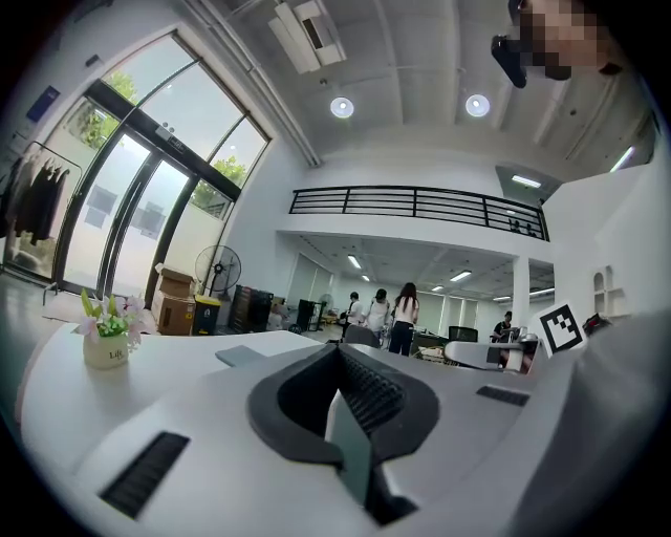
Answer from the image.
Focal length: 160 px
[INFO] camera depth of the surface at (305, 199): 388.1 centimetres
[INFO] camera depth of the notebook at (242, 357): 48.1 centimetres
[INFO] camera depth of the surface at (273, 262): 379.5 centimetres
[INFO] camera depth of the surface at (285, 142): 337.6 centimetres
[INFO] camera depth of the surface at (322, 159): 410.3 centimetres
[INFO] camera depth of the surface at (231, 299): 267.5 centimetres
